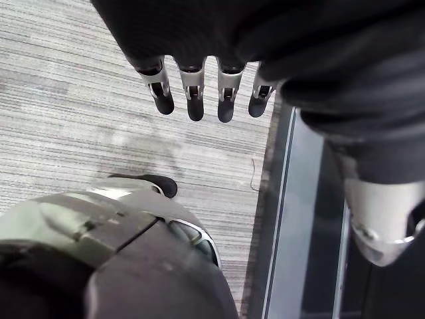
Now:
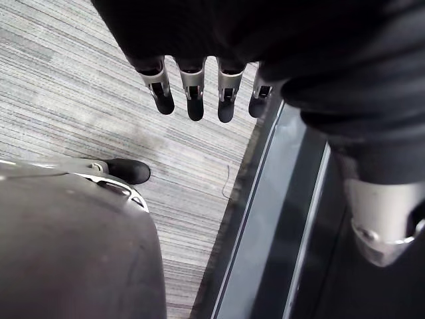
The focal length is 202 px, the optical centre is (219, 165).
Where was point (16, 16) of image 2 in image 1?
[28, 58]
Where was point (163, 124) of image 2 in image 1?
[181, 131]
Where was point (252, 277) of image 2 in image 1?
[297, 265]
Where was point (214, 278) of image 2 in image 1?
[258, 271]
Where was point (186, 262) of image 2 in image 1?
[228, 259]
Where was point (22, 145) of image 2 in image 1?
[59, 176]
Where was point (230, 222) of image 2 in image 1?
[264, 214]
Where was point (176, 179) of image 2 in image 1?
[203, 182]
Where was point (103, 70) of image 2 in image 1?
[116, 91]
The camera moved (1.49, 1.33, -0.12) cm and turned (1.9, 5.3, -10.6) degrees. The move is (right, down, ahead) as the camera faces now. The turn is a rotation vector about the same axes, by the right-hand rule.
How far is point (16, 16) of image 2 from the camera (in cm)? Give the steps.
Match in image 1: (28, 58)
Lens distortion: too large to triangulate
Depth by eye ≈ 44.9 cm
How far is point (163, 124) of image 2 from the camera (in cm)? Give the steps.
Match in image 1: (181, 131)
Lens distortion: small
Corrected for the turn = (181, 131) rotated by (-1.9, -5.3, 10.6) degrees = (168, 129)
Parallax in x = 168 - 163 = 5 px, too small to triangulate
Depth by eye ≈ 56.1 cm
